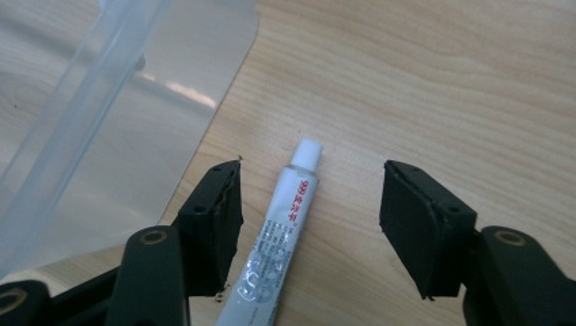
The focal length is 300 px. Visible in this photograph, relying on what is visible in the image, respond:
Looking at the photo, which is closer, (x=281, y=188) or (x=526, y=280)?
(x=526, y=280)

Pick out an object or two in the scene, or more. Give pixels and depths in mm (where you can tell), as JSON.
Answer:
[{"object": "clear box", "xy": [102, 136]}, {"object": "tube", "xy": [281, 238], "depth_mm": 152}, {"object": "worktop", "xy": [436, 82], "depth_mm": 180}]

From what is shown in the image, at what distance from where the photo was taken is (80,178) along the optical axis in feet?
0.592

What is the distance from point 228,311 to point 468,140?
16.4cm

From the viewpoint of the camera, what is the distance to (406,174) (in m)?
0.090

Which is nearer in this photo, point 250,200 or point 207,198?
point 207,198

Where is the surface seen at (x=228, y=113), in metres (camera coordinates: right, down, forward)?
(-0.036, -0.031, 0.183)

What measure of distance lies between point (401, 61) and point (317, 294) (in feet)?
0.484

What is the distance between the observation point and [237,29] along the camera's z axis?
0.190 meters

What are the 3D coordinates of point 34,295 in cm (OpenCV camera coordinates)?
(-4.7, 2.4, 5.4)

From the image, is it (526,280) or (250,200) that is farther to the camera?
(250,200)

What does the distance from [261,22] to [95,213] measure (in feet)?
0.518

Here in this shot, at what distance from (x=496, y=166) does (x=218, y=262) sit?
0.561 feet

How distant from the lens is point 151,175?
179 millimetres

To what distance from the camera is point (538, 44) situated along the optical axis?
18.0 centimetres

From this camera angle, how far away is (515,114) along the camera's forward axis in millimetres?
175

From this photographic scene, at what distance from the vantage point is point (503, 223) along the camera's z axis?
0.166 meters

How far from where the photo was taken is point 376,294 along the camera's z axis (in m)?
0.163
